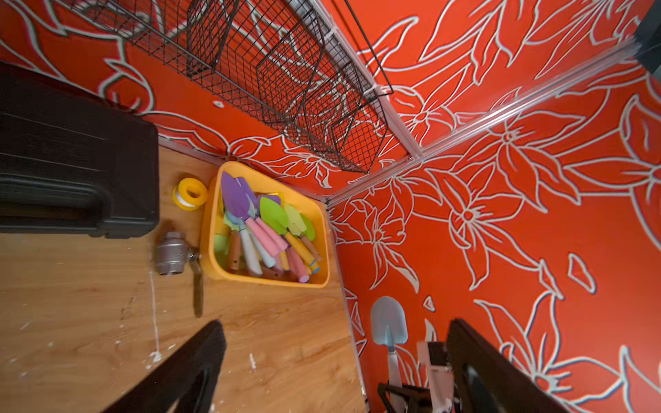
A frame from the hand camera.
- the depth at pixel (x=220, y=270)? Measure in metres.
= 0.409
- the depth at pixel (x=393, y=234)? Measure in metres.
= 0.832
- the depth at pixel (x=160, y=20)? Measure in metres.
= 0.327
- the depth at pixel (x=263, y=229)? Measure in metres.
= 0.569
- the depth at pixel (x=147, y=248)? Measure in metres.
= 0.392
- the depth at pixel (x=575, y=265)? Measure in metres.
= 0.554
